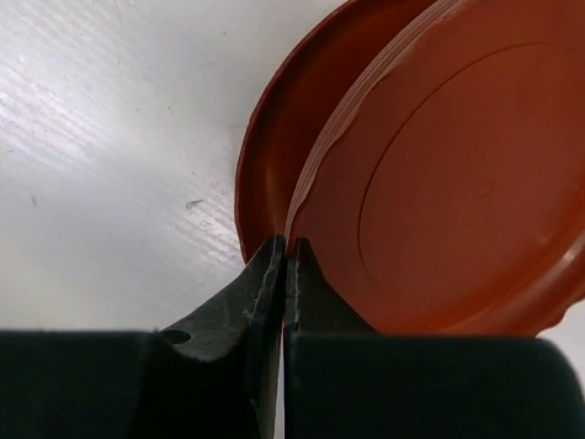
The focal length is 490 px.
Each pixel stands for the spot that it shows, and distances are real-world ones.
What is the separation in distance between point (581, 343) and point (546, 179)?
0.136 meters

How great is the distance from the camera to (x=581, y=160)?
0.184m

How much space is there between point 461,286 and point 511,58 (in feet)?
0.321

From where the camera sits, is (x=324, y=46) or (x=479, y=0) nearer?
(x=479, y=0)

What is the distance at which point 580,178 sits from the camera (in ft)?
0.617

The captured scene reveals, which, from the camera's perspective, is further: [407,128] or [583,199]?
[583,199]

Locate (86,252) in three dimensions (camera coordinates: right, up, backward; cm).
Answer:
(-8.1, -1.3, -19.4)

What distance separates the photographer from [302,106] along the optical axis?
0.563 feet

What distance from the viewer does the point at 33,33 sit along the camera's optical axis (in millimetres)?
155

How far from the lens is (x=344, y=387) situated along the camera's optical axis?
0.107 feet

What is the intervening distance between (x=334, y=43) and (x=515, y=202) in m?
0.095

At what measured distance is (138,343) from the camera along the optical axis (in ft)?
0.116

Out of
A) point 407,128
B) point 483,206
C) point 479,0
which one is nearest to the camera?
point 479,0

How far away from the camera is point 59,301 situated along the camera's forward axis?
0.202 meters

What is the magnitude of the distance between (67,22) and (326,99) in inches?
3.54

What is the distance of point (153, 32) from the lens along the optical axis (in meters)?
0.161

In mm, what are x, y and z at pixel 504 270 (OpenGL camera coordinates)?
(91, -22, -206)

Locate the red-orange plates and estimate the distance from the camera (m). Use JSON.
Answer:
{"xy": [480, 141], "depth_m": 0.169}
